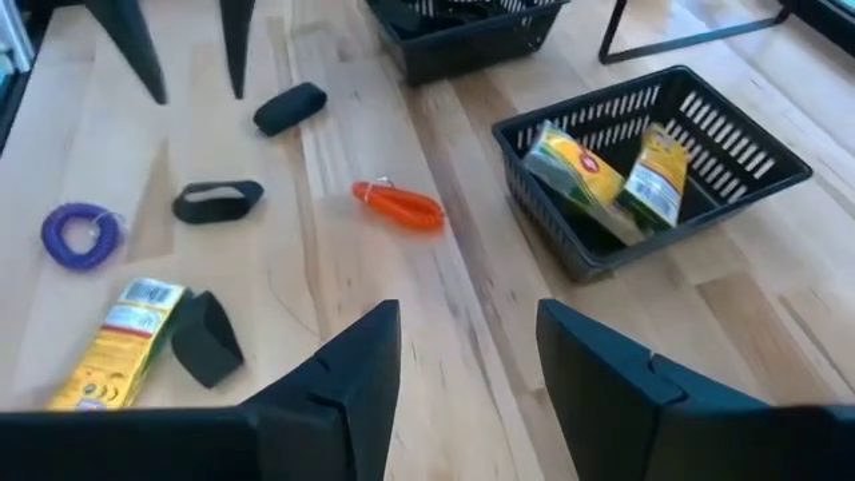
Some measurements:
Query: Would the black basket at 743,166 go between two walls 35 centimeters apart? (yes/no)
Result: yes
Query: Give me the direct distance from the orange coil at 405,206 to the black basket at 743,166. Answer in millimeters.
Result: Around 222 millimeters, point to point.
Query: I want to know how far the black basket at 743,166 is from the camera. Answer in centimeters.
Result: Estimated at 27.9 centimeters.
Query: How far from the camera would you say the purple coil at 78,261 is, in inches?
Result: I'd say 10.7 inches.
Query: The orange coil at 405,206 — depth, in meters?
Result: Roughly 0.294 meters from the viewpoint.
